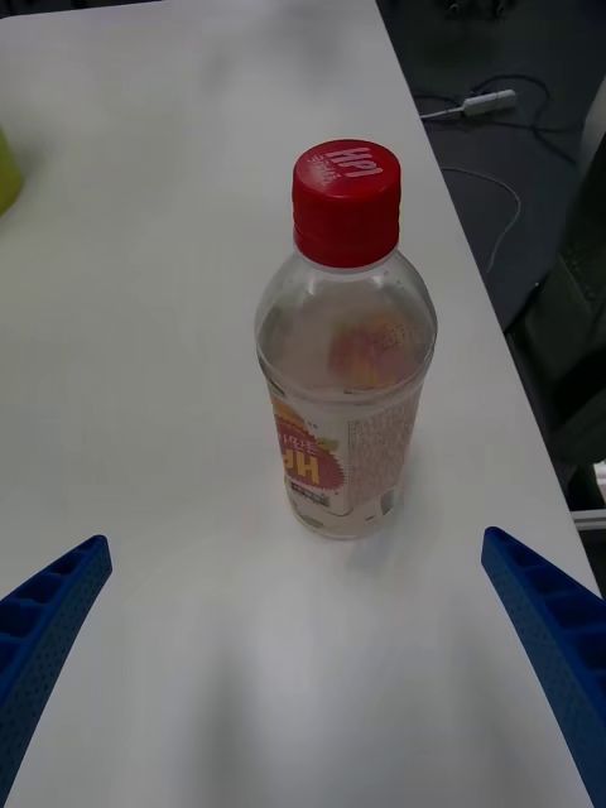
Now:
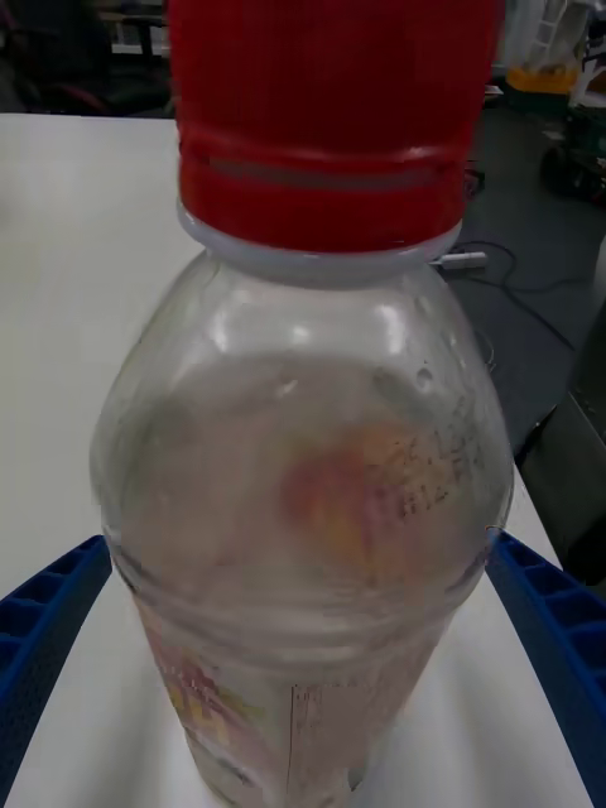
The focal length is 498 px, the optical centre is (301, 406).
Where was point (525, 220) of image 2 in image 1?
[562, 39]
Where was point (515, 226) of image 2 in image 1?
[550, 49]
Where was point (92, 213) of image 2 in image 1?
[128, 129]
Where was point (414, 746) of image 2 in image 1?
[422, 498]
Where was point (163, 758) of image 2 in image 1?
[275, 513]
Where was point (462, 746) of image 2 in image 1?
[452, 496]
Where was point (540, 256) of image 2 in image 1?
[577, 85]
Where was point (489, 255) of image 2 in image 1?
[518, 92]
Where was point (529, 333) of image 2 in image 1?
[559, 180]
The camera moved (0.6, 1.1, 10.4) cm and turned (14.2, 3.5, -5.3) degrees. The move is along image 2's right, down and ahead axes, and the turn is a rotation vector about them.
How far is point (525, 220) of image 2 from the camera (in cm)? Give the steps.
Match in image 1: (562, 39)
Lens distortion: small
Corrected for the turn = (562, 39) rotated by (-14.2, -3.5, 5.3) degrees = (517, 229)
Disparity in y = 229 - 220 = 9 px, too small to triangulate
Estimated depth ≈ 271.5 cm
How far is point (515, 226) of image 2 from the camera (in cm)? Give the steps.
Match in image 1: (550, 49)
Lens distortion: small
Corrected for the turn = (550, 49) rotated by (-14.2, -3.5, 5.3) degrees = (508, 235)
Disparity in y = 235 - 226 = 9 px, too small to triangulate
Estimated depth ≈ 263.9 cm
